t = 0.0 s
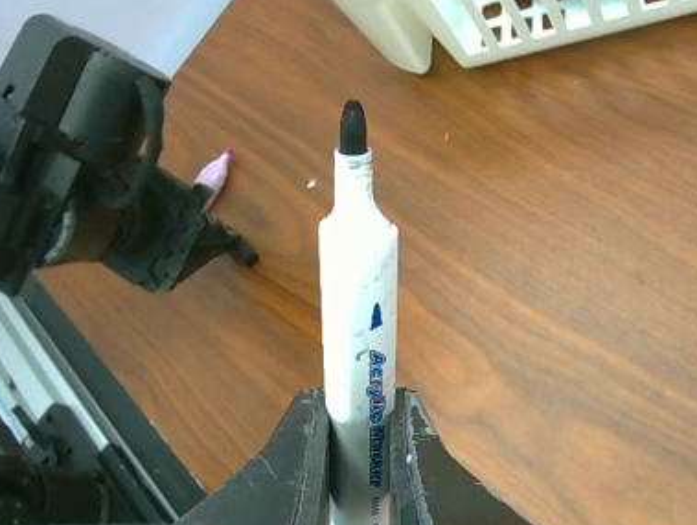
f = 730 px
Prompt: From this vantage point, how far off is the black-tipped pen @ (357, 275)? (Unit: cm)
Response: 11.4 centimetres.

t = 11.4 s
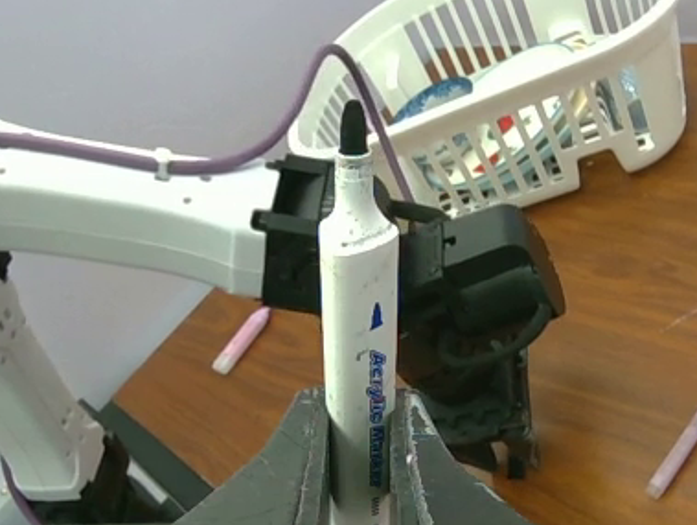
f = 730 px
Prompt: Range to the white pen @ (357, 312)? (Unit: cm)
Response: 11.7 centimetres.

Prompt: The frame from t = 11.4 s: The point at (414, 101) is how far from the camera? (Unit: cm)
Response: 87.9 centimetres.

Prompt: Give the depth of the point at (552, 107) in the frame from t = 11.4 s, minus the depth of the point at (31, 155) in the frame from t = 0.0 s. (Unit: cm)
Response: 34.7 centimetres.

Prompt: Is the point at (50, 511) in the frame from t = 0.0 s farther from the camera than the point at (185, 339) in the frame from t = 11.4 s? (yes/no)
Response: No.

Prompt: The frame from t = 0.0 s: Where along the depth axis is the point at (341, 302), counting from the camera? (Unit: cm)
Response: 11.7 centimetres.

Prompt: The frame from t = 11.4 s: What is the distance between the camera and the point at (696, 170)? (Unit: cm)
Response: 68.0 centimetres.

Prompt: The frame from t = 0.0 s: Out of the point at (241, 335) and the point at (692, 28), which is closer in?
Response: The point at (692, 28).

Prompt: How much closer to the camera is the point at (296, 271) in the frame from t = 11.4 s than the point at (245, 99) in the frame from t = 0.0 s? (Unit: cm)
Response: 25.3 centimetres.

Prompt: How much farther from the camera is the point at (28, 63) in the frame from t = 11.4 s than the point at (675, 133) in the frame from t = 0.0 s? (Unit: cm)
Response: 37.1 centimetres.

